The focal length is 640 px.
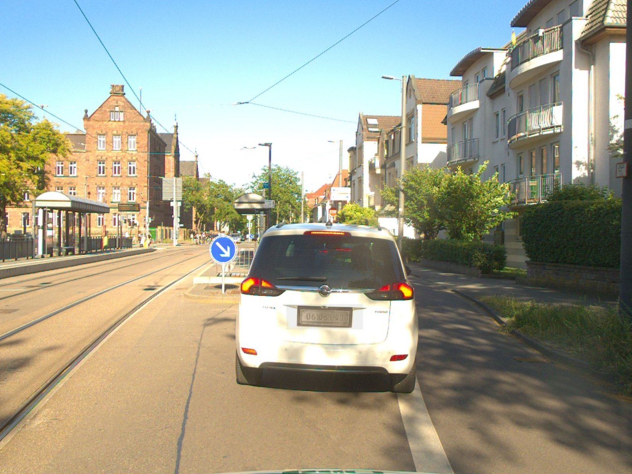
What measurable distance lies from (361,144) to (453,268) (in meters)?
43.2

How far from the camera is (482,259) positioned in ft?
77.6

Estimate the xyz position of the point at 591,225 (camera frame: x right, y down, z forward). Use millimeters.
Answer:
(6682, -274, 15684)

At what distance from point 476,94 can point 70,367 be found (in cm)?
3497

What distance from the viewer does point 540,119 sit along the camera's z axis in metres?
27.0

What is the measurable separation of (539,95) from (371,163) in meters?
38.1

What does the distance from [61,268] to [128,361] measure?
20853 millimetres

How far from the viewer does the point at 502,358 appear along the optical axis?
8622 millimetres

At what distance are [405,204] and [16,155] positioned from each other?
1427 inches

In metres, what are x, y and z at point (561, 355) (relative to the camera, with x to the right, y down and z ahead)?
(3.30, 1.52, 8.70)

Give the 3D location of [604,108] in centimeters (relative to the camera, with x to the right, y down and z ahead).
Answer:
(1082, -459, 2415)

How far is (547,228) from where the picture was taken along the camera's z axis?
1788 centimetres

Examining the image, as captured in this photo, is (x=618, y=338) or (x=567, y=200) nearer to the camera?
(x=618, y=338)

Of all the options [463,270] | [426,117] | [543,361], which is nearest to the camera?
[543,361]

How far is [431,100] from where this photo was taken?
5033 cm

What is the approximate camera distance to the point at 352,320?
584 cm

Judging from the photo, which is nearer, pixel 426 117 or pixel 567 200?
pixel 567 200

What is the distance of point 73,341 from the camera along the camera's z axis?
8946 mm

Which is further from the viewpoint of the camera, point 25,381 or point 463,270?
point 463,270

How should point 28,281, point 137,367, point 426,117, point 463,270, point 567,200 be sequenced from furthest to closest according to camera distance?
1. point 426,117
2. point 463,270
3. point 28,281
4. point 567,200
5. point 137,367

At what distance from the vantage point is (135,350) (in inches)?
327

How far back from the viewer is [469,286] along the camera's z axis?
1975cm

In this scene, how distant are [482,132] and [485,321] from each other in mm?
24759
